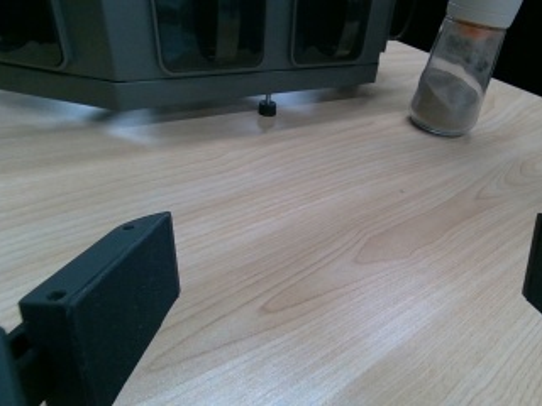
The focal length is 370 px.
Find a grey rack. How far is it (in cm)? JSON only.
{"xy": [168, 51], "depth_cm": 24.6}
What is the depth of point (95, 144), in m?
0.247
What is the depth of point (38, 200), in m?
0.192
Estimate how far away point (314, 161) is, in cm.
27.3
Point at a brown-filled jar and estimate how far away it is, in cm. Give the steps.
Pixel: (456, 80)
Edge pixels: (432, 50), (492, 73)
Size in pixels = √((492 - 432)² + (73 - 50)²) = 64 px
Real size ≈ 5.5 cm
Distance = focal length × real size / size in pixels = 370 × 5.5 / 64 = 31.8 cm
